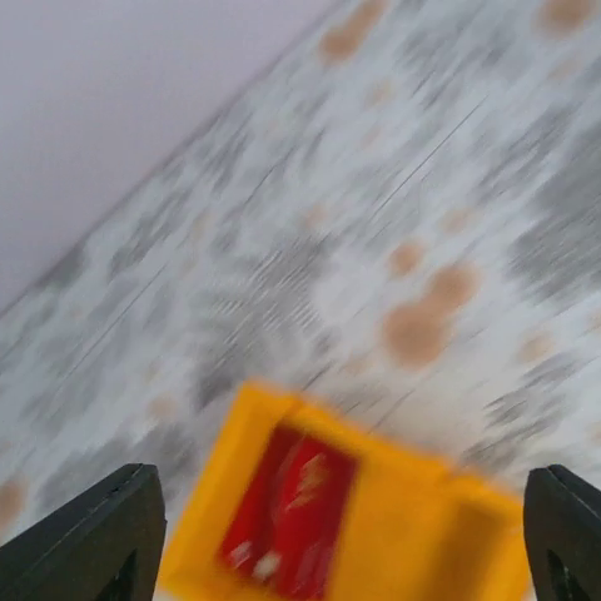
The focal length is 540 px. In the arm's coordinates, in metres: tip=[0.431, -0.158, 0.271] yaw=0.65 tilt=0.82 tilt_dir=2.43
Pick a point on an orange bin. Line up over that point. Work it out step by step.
Orange bin: pixel (431, 544)
Going straight down, the gripper lands at: (441, 499)
Error right in the picture ≈ -0.007 m
Error up in the picture ≈ -0.025 m
Picture right, in the arm's axes = (cos(yaw), sin(yaw)) = (cos(0.65), sin(0.65)) = (0.796, 0.605)
Picture up, in the arm's axes = (-sin(yaw), cos(yaw)) = (-0.605, 0.796)
Move = error right × picture right + error up × picture up = -0.007 × (0.796, 0.605) + (-0.025) × (-0.605, 0.796) = (0.010, -0.024) m
Goal = tip + move = (0.431, -0.158) + (0.010, -0.024) = (0.441, -0.182) m
Length of the move = √(0.010² + (-0.024)²) = 0.026 m
Lined up before moving (within 0.02 m)? 0.026 ≥ 0.02, so no
